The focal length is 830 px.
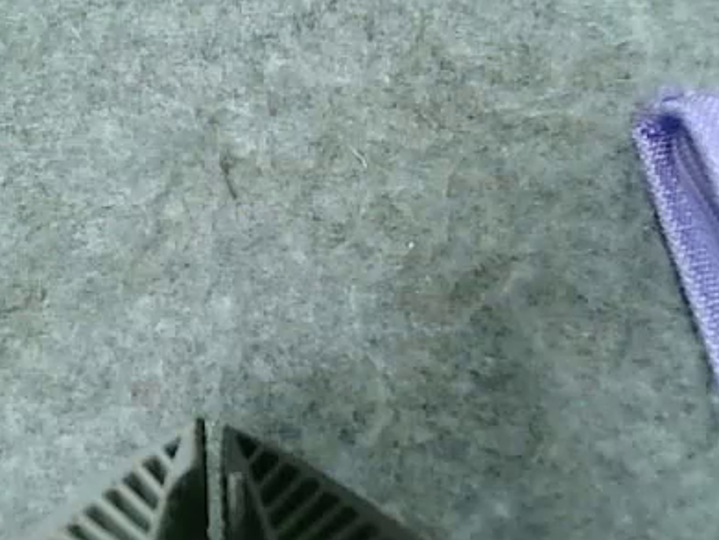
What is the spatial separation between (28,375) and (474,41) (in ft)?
0.392

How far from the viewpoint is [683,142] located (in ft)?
0.574

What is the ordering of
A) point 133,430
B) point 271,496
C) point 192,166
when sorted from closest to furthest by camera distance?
point 271,496
point 133,430
point 192,166

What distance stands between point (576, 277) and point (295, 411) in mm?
63

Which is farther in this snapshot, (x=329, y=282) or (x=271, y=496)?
(x=329, y=282)

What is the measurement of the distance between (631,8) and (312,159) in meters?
0.082

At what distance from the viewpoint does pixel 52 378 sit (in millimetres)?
155

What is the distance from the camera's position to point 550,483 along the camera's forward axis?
0.520ft

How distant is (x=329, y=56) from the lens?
0.612ft

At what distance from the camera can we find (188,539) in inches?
4.68

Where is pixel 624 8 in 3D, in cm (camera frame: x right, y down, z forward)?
(5.9, -5.9, 19.9)

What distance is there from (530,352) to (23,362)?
9.9 centimetres

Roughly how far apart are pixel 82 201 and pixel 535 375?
98 millimetres

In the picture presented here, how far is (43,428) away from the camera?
0.151m

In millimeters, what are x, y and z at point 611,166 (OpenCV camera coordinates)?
(53, -22, 184)

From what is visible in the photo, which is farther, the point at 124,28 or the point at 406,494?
the point at 124,28

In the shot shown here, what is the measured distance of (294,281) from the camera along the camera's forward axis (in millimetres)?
167

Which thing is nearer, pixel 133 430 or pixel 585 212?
pixel 133 430

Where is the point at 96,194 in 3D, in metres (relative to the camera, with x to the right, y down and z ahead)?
(-0.054, -0.016, 0.169)

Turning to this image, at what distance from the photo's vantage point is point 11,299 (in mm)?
159

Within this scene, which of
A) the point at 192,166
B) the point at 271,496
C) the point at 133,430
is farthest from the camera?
the point at 192,166

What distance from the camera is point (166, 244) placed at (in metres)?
0.167
